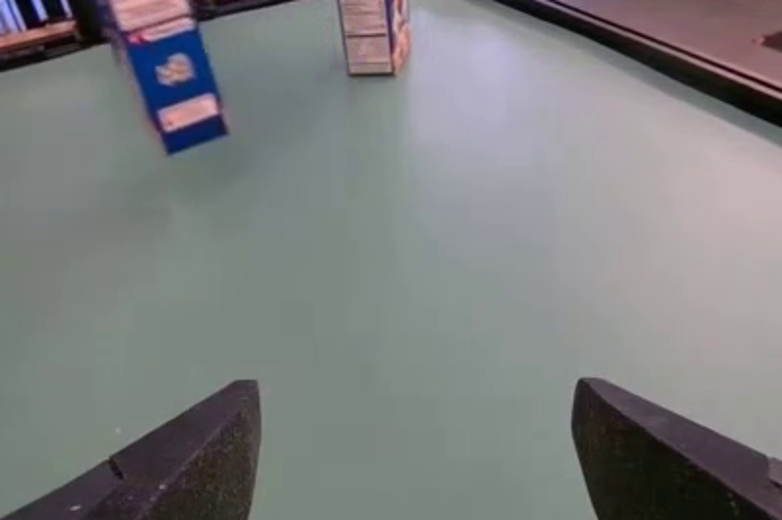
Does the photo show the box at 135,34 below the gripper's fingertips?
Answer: no
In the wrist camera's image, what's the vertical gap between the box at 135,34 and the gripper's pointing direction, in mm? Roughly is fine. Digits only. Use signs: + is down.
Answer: -72
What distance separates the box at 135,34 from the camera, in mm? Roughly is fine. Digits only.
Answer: 343
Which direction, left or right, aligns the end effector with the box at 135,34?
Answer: left
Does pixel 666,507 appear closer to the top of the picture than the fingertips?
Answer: no
